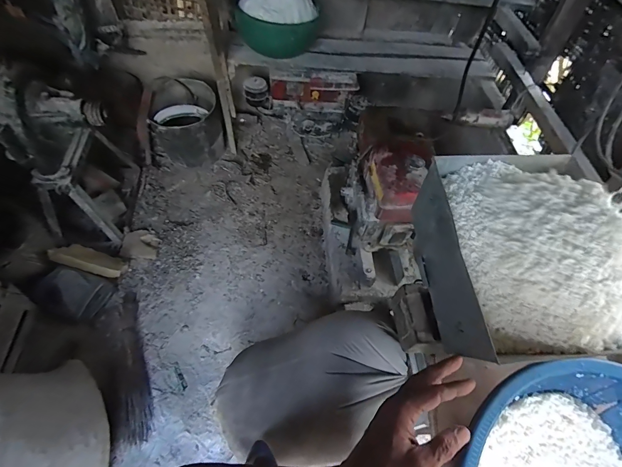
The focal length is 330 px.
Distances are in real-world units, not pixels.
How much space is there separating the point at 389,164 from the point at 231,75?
3.188ft

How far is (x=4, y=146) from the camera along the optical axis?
1.191 m

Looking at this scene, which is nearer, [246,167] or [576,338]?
[576,338]

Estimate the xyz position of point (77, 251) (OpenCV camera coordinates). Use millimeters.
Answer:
(-1041, 83, 1516)

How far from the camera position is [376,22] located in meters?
1.870

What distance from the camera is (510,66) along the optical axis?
141.2cm

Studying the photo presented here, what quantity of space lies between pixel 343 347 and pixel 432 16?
75.31 inches

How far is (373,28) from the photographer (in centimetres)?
188.6

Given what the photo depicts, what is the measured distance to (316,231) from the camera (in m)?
1.780

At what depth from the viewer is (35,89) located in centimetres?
122.3

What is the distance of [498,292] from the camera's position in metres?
0.368

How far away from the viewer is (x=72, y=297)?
1.395 m

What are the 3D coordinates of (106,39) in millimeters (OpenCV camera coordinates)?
(-1039, -986, 1752)

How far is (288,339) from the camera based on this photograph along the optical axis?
1.045m

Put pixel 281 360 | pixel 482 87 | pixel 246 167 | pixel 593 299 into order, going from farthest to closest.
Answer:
pixel 246 167 > pixel 482 87 > pixel 281 360 > pixel 593 299

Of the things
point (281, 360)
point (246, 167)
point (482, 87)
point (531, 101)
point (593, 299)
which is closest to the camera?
point (593, 299)

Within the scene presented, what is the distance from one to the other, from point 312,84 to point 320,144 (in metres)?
0.402

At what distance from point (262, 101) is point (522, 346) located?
1.799m

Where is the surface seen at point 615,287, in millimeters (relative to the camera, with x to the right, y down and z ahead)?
(313, 56, 327)

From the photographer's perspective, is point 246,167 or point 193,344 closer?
point 193,344

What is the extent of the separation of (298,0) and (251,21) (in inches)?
9.22

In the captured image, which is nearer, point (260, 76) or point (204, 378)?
point (204, 378)

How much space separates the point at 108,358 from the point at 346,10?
6.562 feet
